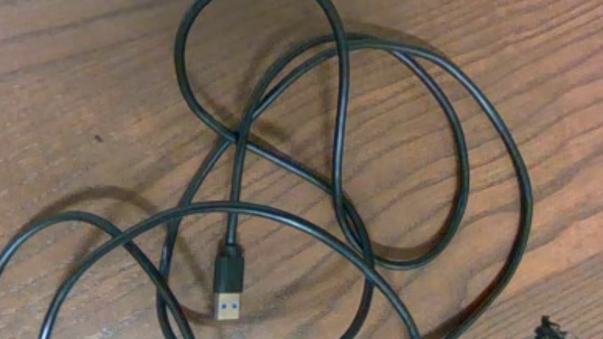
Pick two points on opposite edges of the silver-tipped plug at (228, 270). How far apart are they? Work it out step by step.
Actual size ≈ 3.6 cm
Opposite edges: (228, 244), (228, 319)
Size in the image = 319 − 244 = 75 px
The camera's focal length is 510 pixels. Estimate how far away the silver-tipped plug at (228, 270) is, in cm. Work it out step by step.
Depth = focal length × actual size / size in the image = 510 × 3.6 / 75 = 24.5 cm
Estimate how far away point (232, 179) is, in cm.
24.9
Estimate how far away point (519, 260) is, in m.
0.262
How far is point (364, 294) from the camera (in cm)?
25.3
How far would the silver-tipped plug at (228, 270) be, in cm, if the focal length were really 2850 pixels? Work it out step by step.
Depth = focal length × actual size / size in the image = 2850 × 3.6 / 75 = 136.8 cm
